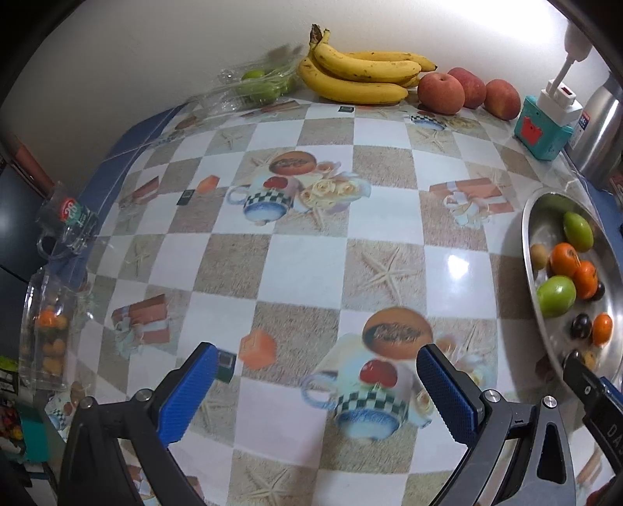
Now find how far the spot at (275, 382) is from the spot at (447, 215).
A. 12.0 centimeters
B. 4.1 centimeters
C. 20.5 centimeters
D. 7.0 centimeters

C.

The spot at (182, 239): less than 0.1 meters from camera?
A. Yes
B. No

B.

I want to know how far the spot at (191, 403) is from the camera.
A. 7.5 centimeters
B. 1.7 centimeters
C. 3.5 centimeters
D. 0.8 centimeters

A.

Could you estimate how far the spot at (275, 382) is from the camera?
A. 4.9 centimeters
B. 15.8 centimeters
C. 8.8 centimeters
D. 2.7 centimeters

B.

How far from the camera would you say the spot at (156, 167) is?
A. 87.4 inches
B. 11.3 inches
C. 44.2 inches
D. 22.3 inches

B.

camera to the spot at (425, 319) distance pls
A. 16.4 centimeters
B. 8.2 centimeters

A.

